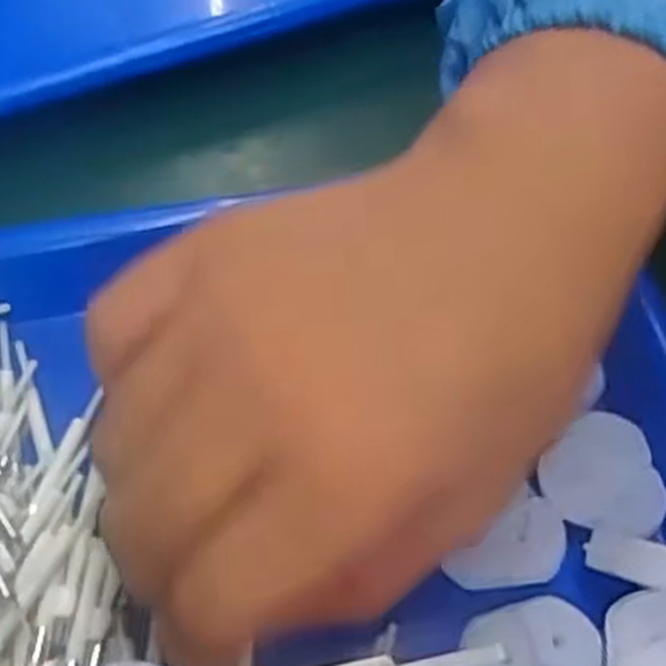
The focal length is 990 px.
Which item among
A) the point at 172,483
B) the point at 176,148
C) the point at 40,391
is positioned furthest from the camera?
the point at 176,148

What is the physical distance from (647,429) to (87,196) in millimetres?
218

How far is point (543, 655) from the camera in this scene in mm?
263

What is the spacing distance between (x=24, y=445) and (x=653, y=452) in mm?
182

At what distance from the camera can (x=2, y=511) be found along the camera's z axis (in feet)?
0.826

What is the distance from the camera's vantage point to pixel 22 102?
33.3cm

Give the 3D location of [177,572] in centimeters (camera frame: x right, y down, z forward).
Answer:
(-3.4, 5.2, 21.1)

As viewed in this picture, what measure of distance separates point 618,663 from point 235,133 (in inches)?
9.18

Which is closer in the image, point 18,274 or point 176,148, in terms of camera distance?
point 18,274

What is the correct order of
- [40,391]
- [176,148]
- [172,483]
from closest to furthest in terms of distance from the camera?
[172,483]
[40,391]
[176,148]

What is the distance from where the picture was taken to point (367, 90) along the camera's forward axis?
15.38 inches

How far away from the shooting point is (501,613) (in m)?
0.268

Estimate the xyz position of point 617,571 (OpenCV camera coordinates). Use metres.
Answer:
(0.074, 0.063, 0.268)

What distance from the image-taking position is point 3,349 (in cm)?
30.0

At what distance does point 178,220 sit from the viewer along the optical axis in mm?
305

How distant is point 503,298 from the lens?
209 millimetres

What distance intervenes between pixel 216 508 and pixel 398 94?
236 mm

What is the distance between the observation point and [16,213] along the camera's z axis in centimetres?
36.6

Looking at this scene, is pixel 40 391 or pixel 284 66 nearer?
pixel 40 391

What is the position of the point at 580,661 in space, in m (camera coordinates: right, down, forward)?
(0.064, 0.085, 0.263)

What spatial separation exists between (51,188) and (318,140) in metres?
0.108

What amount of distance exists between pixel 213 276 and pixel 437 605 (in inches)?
4.46
